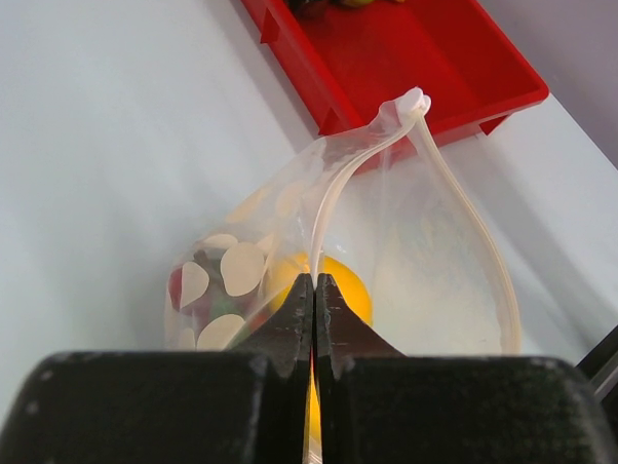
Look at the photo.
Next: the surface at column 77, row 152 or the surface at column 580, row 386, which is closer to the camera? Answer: the surface at column 580, row 386
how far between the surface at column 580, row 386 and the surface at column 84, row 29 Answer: 53.5 cm
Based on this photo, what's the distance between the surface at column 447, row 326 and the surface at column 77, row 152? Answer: 39.0 cm
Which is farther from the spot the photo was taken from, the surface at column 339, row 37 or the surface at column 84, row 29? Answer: the surface at column 339, row 37
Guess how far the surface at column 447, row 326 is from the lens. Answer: 39.5 cm
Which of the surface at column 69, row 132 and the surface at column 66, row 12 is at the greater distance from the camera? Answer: the surface at column 66, row 12
